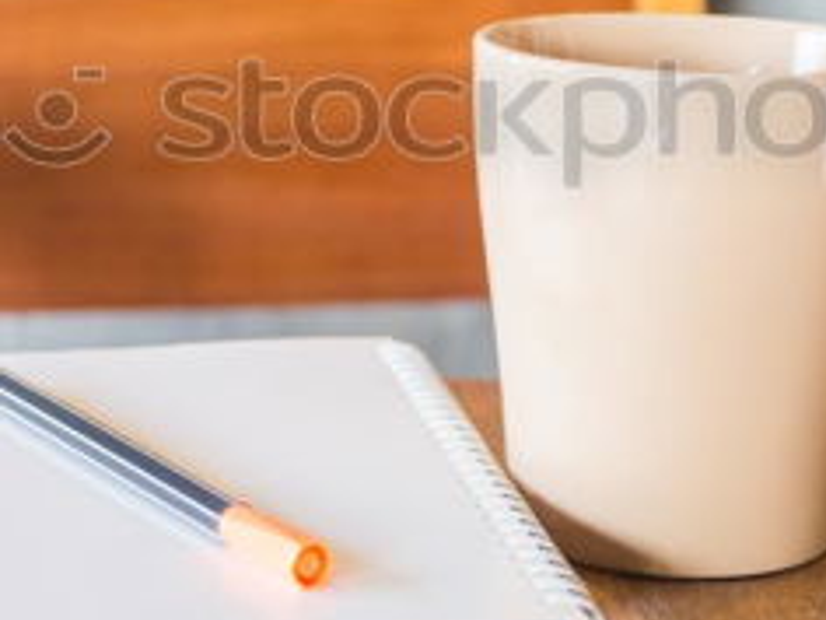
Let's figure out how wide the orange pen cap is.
The width of the orange pen cap is 0.8 cm.
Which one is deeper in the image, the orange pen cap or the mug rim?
Out of the mug rim and the orange pen cap, the one further from the camera is the mug rim.
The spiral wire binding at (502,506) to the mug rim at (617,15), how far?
Between the spiral wire binding at (502,506) and the mug rim at (617,15), the distance is 11.9 cm.
